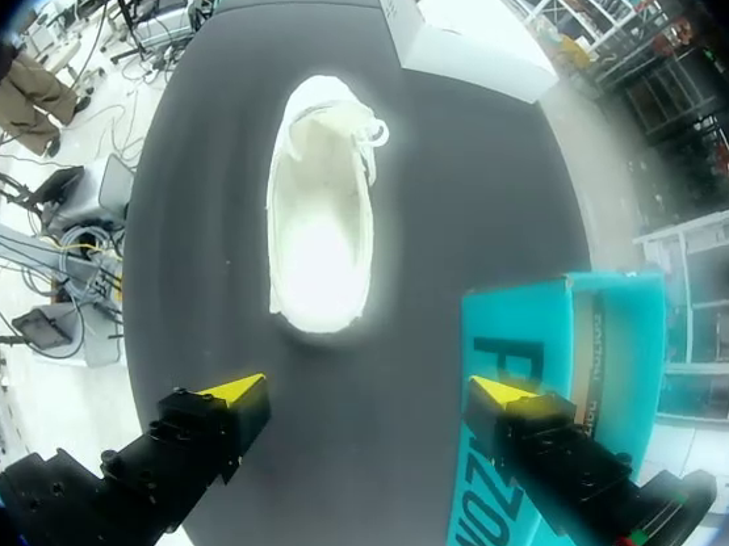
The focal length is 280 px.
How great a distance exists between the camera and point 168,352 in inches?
9.39

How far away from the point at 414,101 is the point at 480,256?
24.2 cm

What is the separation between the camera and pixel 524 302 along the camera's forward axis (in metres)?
0.206

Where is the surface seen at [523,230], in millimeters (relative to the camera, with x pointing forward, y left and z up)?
(348, -227, 63)

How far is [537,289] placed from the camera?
0.192 metres

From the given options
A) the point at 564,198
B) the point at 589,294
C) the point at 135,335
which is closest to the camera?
the point at 135,335

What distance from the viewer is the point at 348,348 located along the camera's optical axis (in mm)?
278

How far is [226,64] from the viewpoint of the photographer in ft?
0.986

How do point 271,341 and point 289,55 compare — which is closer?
point 271,341

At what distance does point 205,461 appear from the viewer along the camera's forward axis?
56 millimetres

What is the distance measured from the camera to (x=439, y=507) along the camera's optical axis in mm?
265

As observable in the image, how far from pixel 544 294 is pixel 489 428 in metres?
0.149

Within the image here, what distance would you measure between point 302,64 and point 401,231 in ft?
0.978

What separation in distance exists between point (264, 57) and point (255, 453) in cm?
54.0

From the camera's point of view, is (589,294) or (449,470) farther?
(589,294)

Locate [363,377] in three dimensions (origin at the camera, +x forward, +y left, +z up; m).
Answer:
(0.276, 0.002, -0.109)

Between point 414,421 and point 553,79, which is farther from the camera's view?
point 553,79

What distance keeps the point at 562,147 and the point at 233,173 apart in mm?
584

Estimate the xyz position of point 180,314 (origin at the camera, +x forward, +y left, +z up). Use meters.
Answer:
(0.248, 0.197, -0.043)

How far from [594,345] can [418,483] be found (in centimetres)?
36.0

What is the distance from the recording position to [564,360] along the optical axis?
0.157 m

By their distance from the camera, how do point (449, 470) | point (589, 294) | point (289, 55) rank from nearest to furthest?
1. point (449, 470)
2. point (289, 55)
3. point (589, 294)

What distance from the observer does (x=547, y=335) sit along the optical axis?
0.582ft
